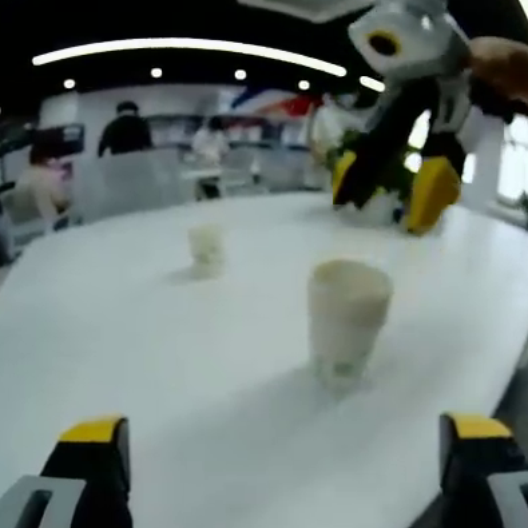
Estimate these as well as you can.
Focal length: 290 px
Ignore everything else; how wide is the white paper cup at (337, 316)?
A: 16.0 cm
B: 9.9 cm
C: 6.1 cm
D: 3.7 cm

C

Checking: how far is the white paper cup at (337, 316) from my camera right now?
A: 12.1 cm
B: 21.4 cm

B

